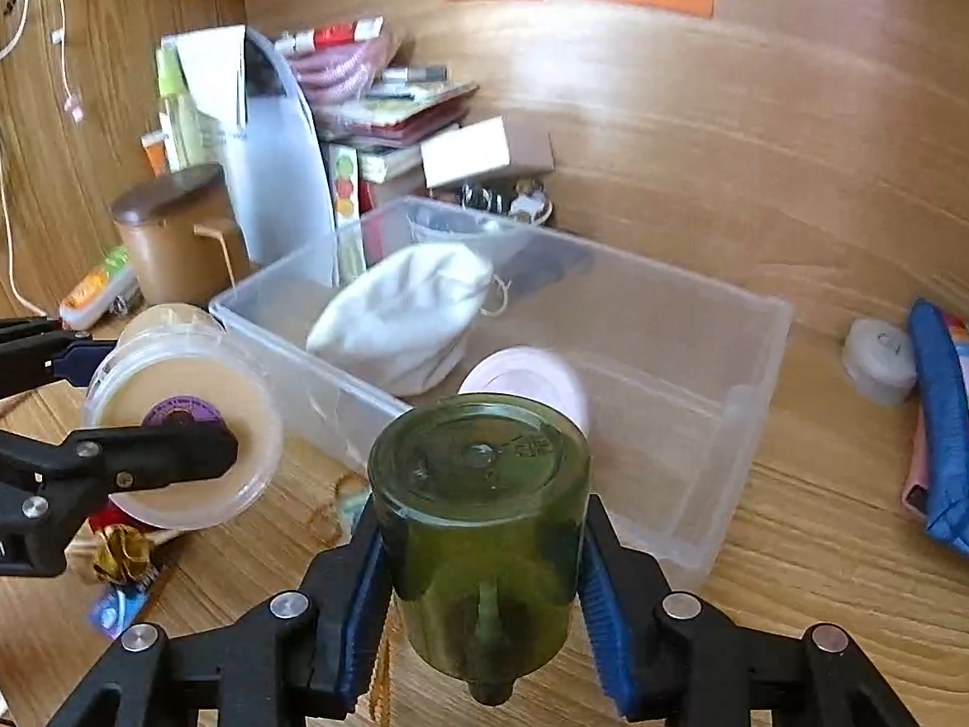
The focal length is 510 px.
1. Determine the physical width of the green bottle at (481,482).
Side to side, the width of the green bottle at (481,482) is about 0.04 m.
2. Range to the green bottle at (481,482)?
The depth at the green bottle at (481,482) is 0.10 m.
